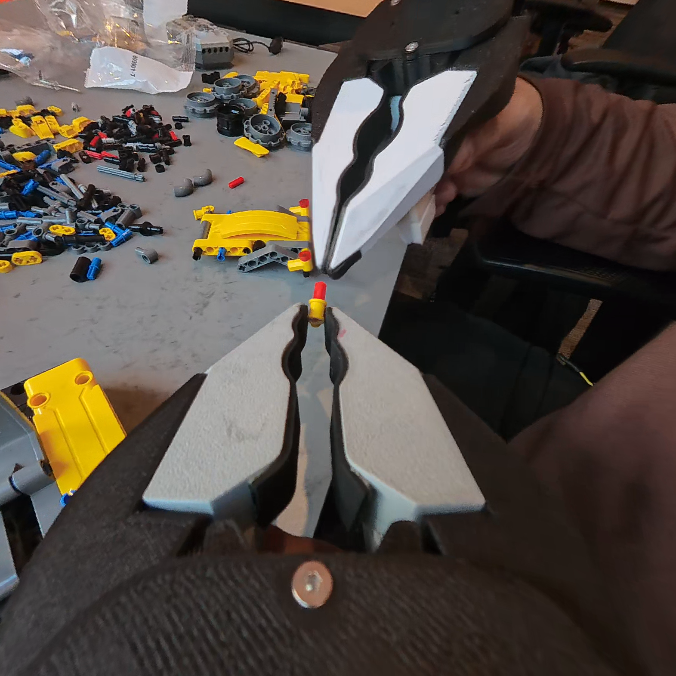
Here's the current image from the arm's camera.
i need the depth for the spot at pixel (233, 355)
approximately 0.100 m
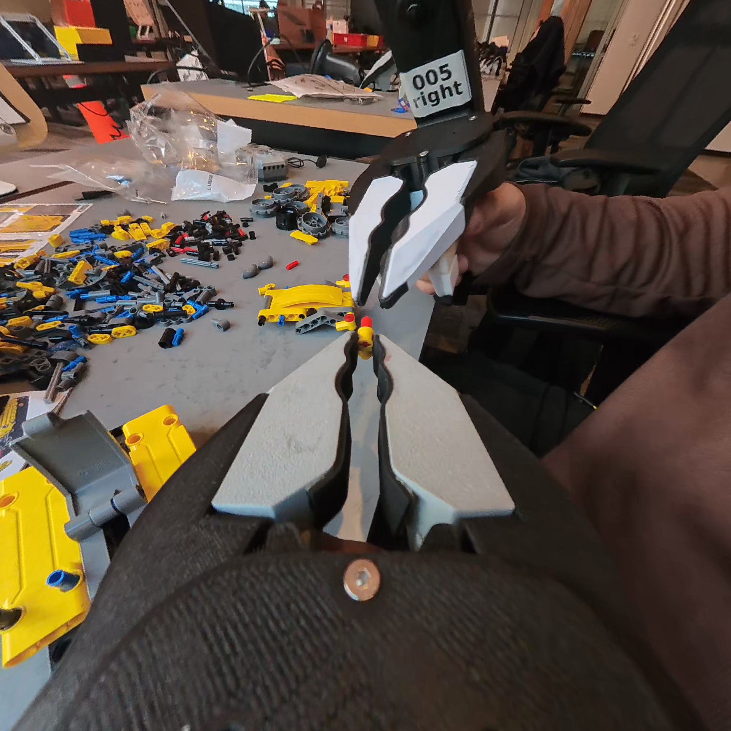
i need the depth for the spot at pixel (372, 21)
approximately 3.967 m
